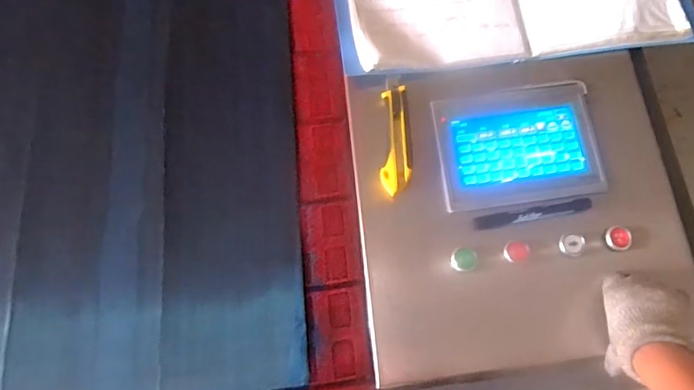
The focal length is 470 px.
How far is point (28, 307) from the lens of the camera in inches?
22.81

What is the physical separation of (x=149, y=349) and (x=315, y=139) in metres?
0.290

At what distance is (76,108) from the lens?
64.5 cm

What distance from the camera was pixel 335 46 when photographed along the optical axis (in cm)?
61.7

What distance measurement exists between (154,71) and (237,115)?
13.1cm

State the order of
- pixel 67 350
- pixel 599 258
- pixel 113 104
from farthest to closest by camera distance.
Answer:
pixel 113 104 → pixel 67 350 → pixel 599 258

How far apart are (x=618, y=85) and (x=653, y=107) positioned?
57mm

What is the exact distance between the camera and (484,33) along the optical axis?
0.587m

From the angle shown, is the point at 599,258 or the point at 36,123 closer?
the point at 599,258

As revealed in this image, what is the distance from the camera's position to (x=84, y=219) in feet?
1.974

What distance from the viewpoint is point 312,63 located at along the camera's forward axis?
0.618m

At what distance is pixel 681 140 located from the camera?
1.222m

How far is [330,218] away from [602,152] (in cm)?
34.2

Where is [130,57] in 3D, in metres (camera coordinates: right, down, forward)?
(-0.280, -0.183, 0.657)

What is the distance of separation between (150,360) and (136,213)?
0.163 meters

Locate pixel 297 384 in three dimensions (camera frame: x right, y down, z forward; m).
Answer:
(-0.047, 0.198, 0.523)

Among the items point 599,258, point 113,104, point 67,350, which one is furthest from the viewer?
point 113,104

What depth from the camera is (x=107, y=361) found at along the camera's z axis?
1.813 ft

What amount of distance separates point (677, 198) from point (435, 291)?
1.045ft

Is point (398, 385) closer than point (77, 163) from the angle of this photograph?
Yes

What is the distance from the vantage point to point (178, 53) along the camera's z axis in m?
0.645

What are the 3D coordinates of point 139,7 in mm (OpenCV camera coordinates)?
(-282, -261, 683)

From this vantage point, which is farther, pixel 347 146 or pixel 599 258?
pixel 347 146
